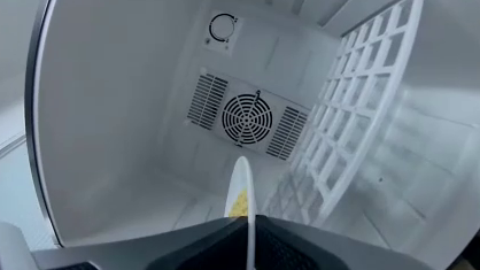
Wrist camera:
### Let me know the depth of the fan grille @ (247, 114). (in mm) Roughly is fine. Leave out the unit.
273

### From this photo, how wide is the fan grille @ (247, 114) (mm)? Roughly is fine. Leave out the unit.
79

